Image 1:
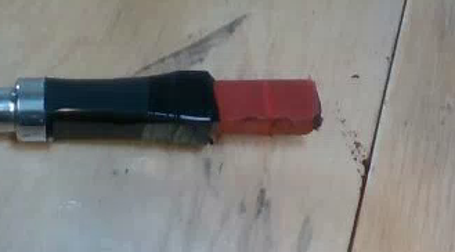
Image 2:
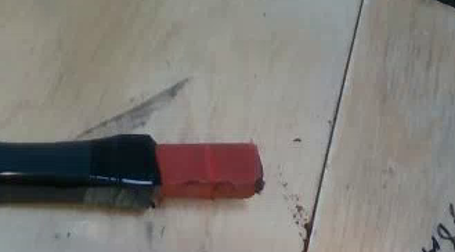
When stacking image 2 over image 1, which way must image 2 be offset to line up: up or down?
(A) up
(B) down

A

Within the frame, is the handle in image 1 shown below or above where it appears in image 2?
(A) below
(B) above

B

